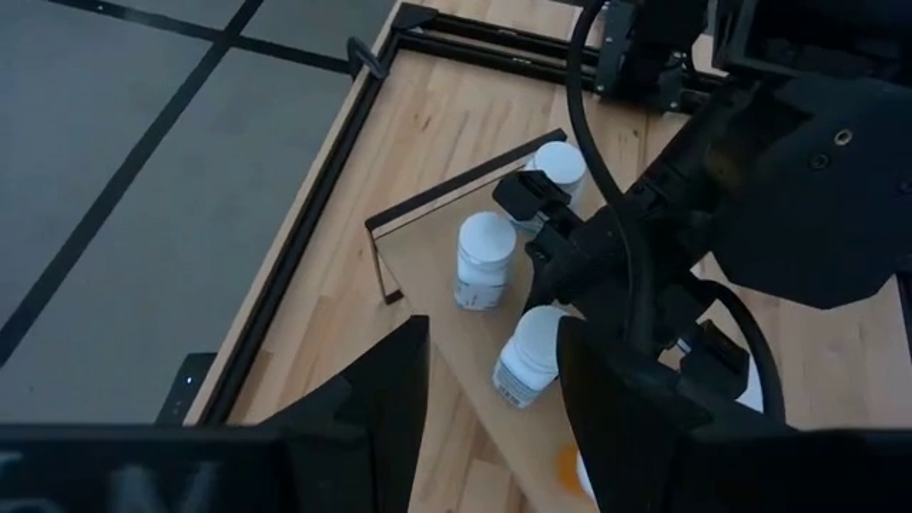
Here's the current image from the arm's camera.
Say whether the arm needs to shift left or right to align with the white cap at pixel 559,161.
right
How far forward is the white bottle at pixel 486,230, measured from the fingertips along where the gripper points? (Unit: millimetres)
about 207 mm
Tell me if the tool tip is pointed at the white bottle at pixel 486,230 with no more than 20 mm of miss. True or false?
false
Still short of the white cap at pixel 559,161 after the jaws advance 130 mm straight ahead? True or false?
true
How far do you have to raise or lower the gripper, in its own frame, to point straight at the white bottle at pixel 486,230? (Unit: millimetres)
32 mm down
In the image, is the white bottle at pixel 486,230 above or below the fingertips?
above
